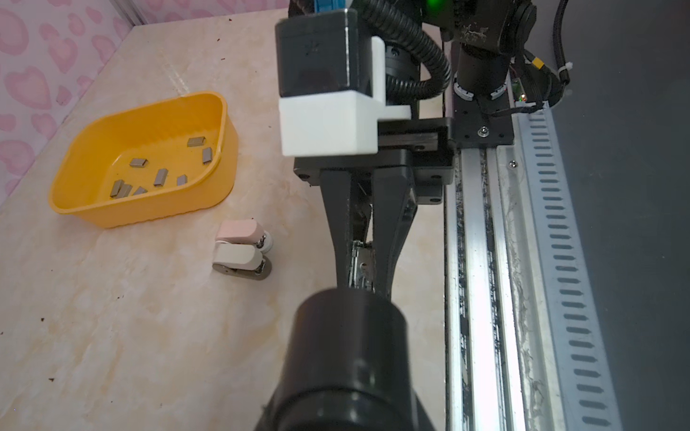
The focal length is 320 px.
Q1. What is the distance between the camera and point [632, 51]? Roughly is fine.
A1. about 0.43 m

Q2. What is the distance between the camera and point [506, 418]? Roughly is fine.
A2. about 0.27 m

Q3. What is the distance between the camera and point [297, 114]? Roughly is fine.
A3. about 0.11 m

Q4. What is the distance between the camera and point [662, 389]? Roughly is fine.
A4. about 0.26 m

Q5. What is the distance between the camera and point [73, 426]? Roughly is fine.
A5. about 0.33 m

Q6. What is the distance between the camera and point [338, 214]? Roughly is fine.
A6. about 0.18 m

